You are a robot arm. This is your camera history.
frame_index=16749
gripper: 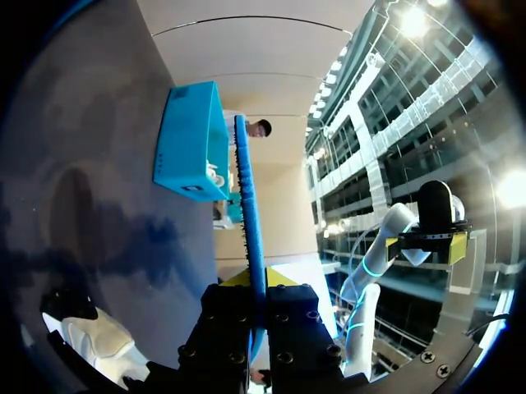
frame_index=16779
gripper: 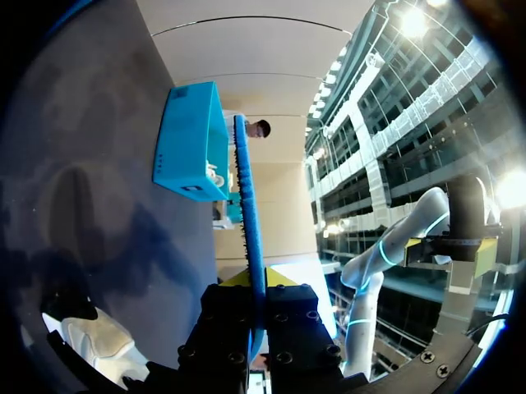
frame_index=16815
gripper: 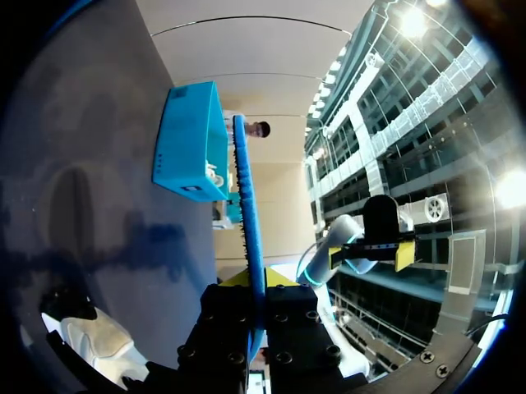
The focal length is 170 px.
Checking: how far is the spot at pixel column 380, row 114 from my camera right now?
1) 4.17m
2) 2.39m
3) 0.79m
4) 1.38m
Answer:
1
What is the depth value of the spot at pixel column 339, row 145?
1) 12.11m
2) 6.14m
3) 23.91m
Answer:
2
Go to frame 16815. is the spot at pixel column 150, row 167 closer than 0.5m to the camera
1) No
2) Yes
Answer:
2
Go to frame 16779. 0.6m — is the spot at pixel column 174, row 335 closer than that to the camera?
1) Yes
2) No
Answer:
1
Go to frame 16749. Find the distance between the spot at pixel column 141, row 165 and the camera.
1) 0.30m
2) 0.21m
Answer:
1
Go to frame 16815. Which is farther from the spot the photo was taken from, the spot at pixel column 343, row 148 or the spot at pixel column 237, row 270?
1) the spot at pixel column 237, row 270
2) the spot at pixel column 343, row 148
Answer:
2
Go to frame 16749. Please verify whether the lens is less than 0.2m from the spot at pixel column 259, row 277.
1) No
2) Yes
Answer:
2
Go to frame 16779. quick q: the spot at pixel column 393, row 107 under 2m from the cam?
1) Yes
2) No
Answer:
2
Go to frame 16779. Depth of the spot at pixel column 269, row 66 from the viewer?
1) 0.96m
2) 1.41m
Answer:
2
